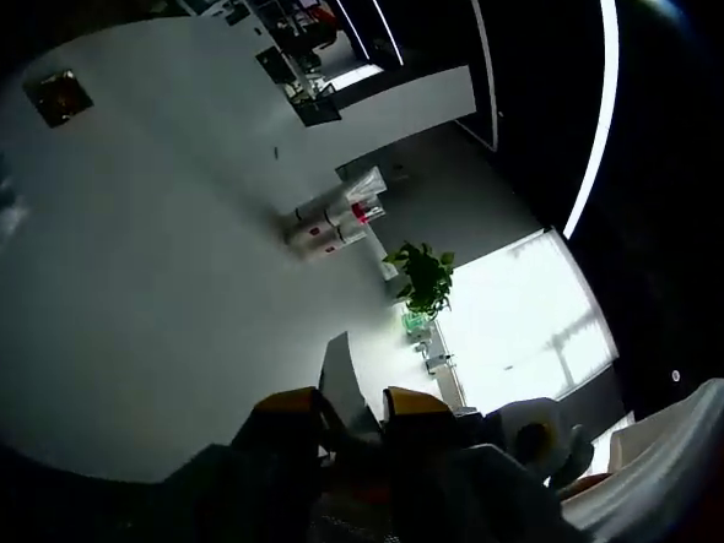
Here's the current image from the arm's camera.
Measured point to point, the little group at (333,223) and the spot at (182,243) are 249 millimeters apart.
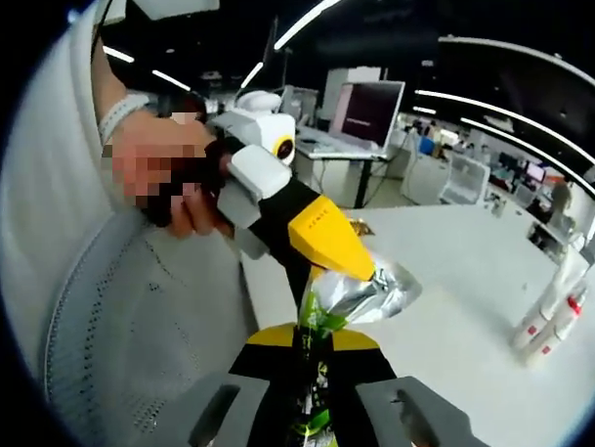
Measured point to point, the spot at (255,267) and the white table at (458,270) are 394 millimeters apart.
